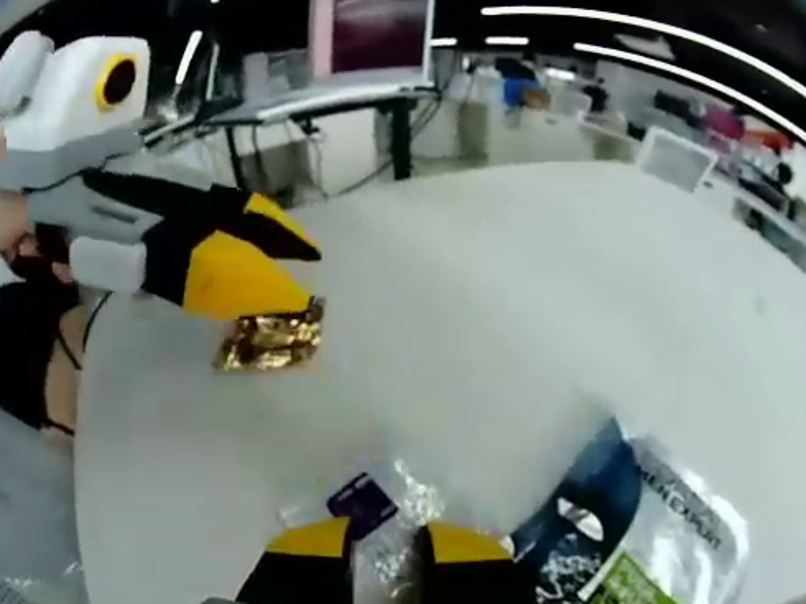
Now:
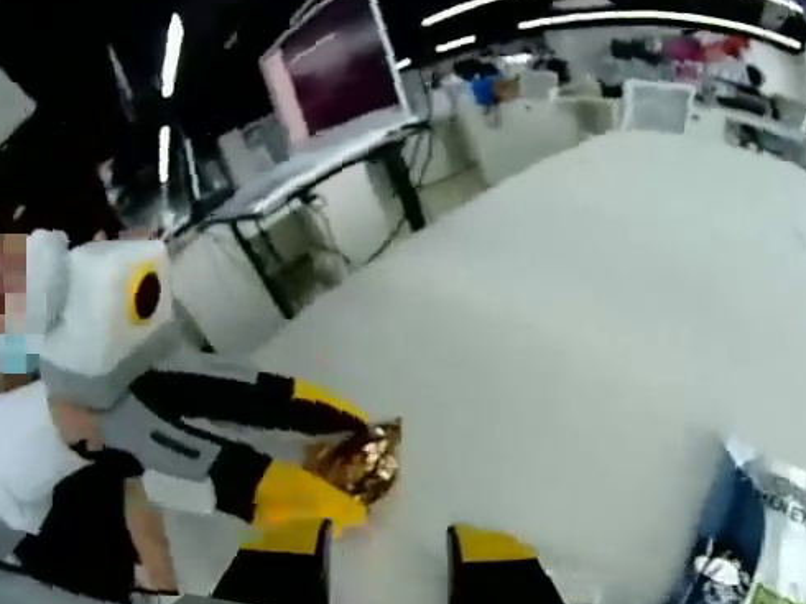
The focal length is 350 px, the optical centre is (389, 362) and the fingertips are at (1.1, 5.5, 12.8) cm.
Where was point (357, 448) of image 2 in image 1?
[285, 320]
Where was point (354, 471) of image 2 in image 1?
[280, 335]
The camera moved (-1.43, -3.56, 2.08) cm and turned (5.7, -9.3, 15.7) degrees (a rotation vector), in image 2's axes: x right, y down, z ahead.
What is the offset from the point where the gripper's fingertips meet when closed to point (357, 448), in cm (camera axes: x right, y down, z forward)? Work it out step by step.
Same point in image 1: (285, 320)
Lens distortion: small
Without the rotation = (285, 320) rotated by (-5.7, 9.3, -15.7) degrees = (342, 376)
Parallax in y = 376 − 448 = -72 px
Pixels from centre = 376 − 362 = 14 px
Depth = (focal length × move down − pixels from centre × move ahead) ÷ parallax = (350 × (-3.56) − 14 × 2.08) ÷ (-72) = (-1246 − 29.12) ÷ (-72) = -1275.12 ÷ (-72) = 17.7 cm
Right of the camera = (x − centre x) × depth ÷ focal length = (357 − 389) × 17.7 ÷ 350 = -1.6 cm
Down from the camera = (y − centre y) × depth ÷ focal length = (448 − 362) × 17.7 ÷ 350 = 4.3 cm
From the fingertips = (right, down, depth) − fingertips = (-1.6, 4.3, 17.7) − (1.1, 5.5, 12.8) = (-2.7, -1.2, 4.9) cm
Would the fingertips close on that exact spot? no
